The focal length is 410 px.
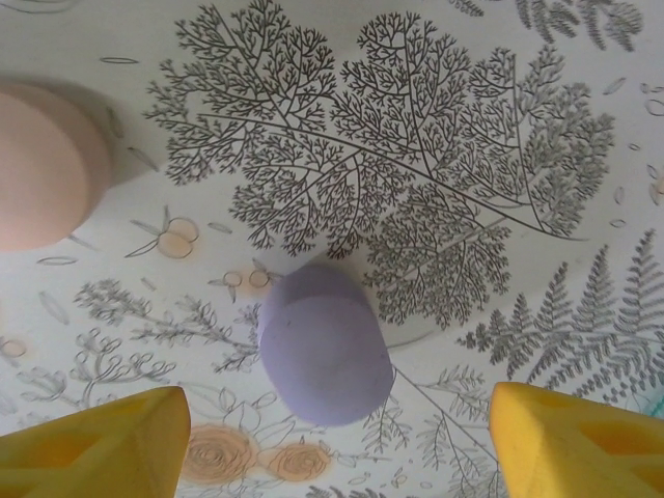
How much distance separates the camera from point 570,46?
4.97 inches

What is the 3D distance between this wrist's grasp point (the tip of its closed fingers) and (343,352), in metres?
0.037

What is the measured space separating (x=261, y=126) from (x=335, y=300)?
57 mm

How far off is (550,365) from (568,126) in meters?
0.112

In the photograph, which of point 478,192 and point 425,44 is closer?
point 425,44

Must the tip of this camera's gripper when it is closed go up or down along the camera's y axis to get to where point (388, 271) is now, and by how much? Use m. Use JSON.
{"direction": "up", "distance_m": 0.027}

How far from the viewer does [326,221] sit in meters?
0.139

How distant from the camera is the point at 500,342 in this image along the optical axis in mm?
178

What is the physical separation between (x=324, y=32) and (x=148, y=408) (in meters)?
0.104

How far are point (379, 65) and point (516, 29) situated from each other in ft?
0.143

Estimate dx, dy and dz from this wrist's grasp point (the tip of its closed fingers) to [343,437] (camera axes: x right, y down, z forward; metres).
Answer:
(0.003, 0.052, 0.094)

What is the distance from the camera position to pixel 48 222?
0.099m

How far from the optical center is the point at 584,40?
0.126 metres

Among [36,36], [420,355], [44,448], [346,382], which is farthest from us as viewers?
[420,355]

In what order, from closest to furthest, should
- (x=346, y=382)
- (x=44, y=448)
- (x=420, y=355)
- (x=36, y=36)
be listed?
(x=44, y=448)
(x=36, y=36)
(x=346, y=382)
(x=420, y=355)

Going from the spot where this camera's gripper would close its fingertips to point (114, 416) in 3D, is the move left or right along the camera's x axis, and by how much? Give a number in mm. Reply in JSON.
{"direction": "left", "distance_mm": 42}

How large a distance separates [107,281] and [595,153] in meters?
0.177

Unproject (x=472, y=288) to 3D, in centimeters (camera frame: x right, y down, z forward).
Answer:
(5.5, 1.6, 16.2)

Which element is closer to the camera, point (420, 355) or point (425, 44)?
point (425, 44)

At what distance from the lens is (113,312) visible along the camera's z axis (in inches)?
5.56

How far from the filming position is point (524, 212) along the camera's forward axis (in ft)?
0.493

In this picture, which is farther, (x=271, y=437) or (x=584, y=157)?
(x=271, y=437)

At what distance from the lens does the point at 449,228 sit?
148mm

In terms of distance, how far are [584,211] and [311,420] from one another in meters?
0.129

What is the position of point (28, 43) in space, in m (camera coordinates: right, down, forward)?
(-0.079, -0.053, 0.104)

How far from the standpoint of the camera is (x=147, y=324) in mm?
145

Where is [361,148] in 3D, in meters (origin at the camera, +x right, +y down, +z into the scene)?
(0.009, -0.032, 0.130)
